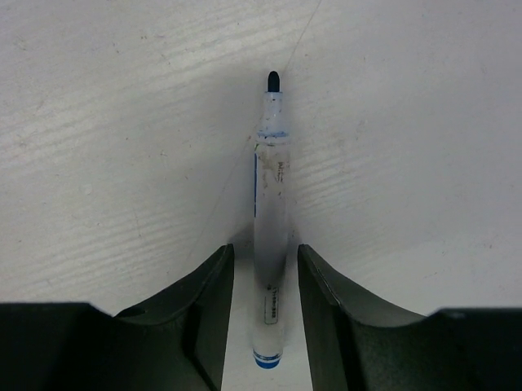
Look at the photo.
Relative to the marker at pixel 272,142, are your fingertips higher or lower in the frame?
Lower.
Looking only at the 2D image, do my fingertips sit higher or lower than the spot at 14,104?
Lower.
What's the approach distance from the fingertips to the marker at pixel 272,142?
Approximately 15 mm.
